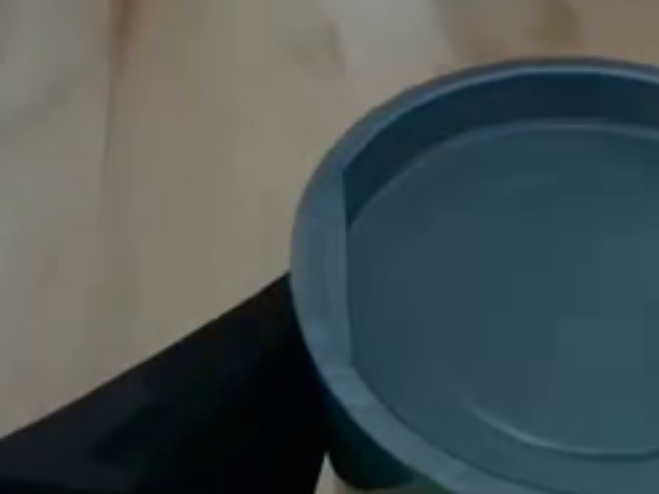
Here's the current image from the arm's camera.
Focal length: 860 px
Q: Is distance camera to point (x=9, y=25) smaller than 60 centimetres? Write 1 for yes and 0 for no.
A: 1
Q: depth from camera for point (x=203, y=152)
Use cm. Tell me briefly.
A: Maybe 31.4 centimetres.
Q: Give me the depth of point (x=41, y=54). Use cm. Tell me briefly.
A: Close to 38.6 centimetres.
